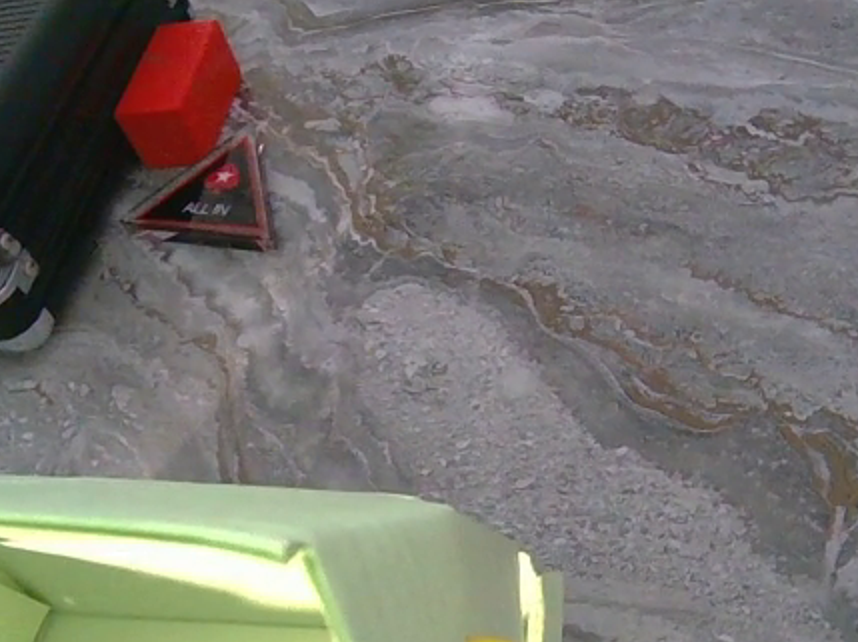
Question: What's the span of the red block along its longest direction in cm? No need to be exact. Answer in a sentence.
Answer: I make the red block about 7 centimeters.

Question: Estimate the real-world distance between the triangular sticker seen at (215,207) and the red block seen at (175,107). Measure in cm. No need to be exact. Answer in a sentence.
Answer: It comes to 4 centimeters.

